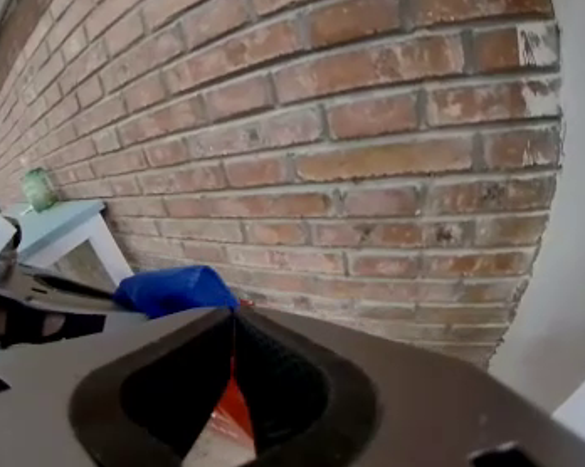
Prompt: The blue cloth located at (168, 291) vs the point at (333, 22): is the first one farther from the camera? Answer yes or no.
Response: No.

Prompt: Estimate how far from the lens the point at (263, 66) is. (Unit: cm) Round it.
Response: ~29 centimeters.

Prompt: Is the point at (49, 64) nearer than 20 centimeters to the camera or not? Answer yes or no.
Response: No.

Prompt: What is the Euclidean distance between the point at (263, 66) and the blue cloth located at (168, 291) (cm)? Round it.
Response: ~29 centimeters.

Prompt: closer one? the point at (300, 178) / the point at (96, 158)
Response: The point at (300, 178).

